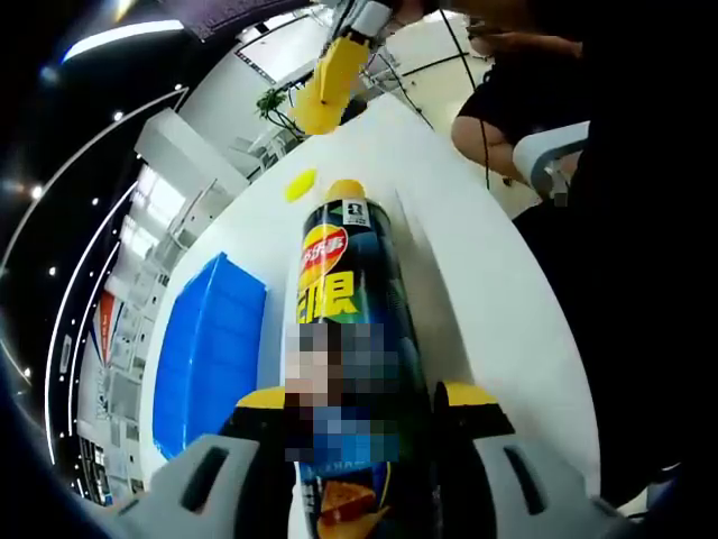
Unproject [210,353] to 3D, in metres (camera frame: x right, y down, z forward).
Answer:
(-0.141, 0.071, 0.169)

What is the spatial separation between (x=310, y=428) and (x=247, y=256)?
35.2cm

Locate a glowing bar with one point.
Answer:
[121,34]

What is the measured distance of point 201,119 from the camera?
3.001 metres

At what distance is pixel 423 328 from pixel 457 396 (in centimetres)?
6.6

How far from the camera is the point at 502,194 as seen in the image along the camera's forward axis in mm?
1060

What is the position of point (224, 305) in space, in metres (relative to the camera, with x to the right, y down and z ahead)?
(-0.143, 0.033, 0.205)

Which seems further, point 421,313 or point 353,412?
point 421,313

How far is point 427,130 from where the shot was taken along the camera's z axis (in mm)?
274

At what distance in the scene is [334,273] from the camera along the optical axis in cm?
12.0

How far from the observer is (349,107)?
475 mm

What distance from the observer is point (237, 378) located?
18.5 centimetres

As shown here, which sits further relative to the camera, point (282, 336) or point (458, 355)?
point (282, 336)

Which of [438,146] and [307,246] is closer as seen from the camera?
[307,246]

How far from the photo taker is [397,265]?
0.139 m

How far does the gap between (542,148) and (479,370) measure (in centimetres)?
36.0

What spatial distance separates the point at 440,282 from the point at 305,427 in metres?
0.125

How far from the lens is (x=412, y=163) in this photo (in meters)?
0.249
